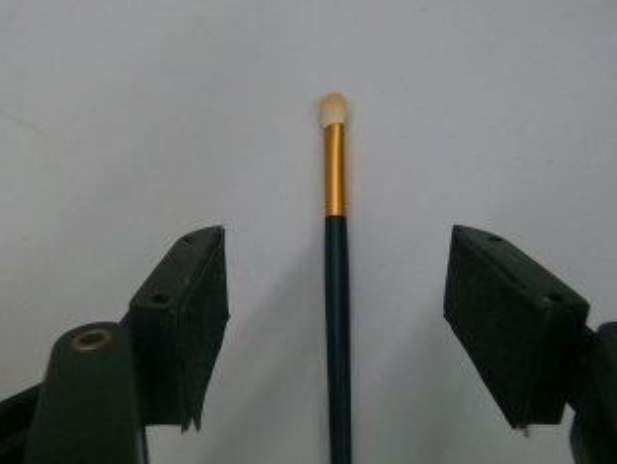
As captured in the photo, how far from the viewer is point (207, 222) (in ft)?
0.510

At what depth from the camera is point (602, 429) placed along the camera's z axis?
2.46 inches

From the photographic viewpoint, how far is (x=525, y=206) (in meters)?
0.149

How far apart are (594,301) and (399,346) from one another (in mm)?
64

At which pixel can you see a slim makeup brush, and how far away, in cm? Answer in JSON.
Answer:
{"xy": [334, 283], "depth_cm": 14.1}

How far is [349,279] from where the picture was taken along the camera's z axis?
145mm

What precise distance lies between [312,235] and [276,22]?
0.311ft

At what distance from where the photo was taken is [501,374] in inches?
3.20

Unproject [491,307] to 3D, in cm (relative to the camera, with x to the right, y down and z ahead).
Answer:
(3.5, 1.4, 8.3)

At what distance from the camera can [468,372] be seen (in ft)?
0.442

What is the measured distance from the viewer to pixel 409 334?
0.456ft

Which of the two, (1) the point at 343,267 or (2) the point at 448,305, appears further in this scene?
(1) the point at 343,267

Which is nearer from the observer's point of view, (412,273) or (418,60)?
(412,273)

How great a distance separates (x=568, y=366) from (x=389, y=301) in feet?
0.240

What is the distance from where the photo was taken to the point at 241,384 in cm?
13.8

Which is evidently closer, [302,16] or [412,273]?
[412,273]

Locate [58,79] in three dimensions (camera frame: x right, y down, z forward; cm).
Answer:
(-10.8, -6.5, 17.9)

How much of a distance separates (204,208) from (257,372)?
0.061 m
